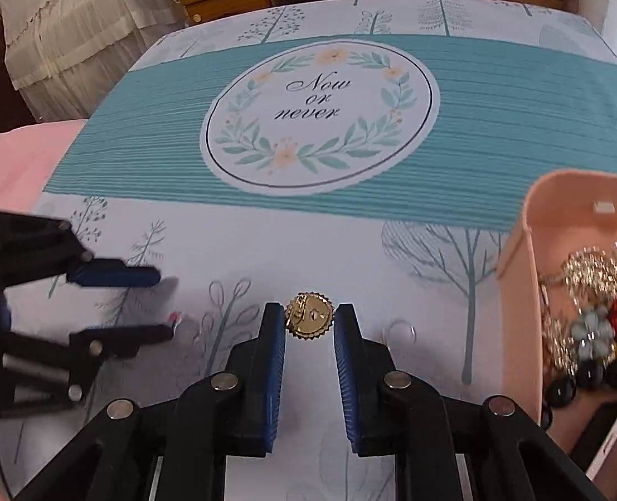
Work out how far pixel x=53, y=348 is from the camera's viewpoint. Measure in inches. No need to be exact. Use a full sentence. The depth of pixel x=53, y=348 is 5 inches.
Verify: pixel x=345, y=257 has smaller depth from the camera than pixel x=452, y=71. yes
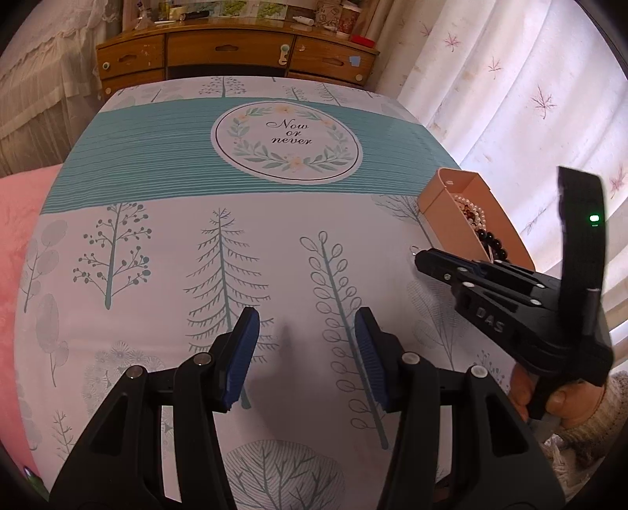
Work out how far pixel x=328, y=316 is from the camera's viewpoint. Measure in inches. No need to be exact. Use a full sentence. The depth of pixel x=328, y=316 is 7 inches.
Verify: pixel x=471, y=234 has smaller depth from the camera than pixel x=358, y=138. yes
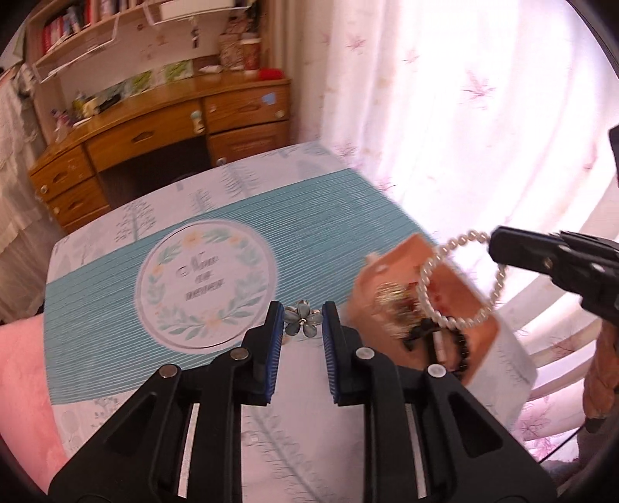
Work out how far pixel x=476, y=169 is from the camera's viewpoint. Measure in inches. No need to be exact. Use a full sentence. The depth of pixel x=476, y=169 is 13 inches.
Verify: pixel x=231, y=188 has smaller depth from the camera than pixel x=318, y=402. no
